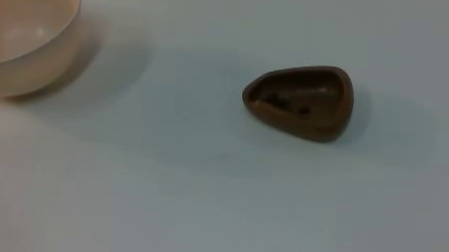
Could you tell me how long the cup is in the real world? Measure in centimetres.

9.1 cm.

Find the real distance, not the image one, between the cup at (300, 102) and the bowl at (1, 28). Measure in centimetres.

30.8 cm.

